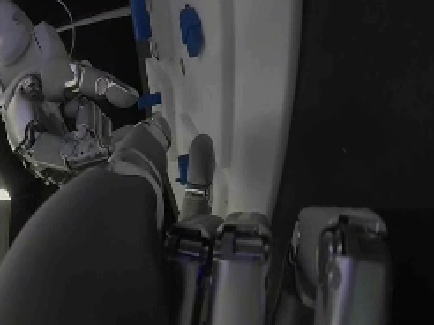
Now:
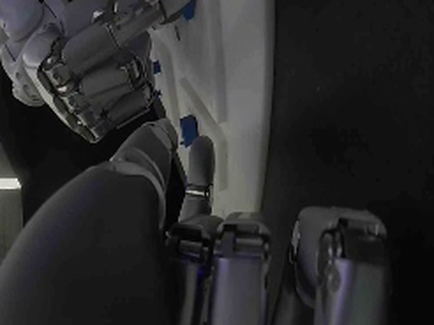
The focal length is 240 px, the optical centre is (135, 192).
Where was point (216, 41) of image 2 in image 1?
[225, 78]
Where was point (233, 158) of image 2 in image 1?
[234, 203]
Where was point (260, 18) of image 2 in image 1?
[279, 59]
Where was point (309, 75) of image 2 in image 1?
[330, 127]
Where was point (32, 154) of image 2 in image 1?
[24, 168]
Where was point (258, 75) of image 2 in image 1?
[271, 120]
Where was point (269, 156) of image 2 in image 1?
[274, 207]
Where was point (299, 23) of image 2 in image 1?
[323, 70]
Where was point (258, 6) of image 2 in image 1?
[279, 46]
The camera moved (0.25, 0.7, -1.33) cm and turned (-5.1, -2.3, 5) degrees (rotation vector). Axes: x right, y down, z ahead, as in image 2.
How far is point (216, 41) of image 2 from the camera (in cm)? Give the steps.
Match in image 1: (225, 78)
Lens distortion: too large to triangulate
Depth by eye ≈ 14.4 cm
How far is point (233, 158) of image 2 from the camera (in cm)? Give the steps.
Match in image 1: (234, 203)
Lens distortion: too large to triangulate
Depth by eye ≈ 18.8 cm
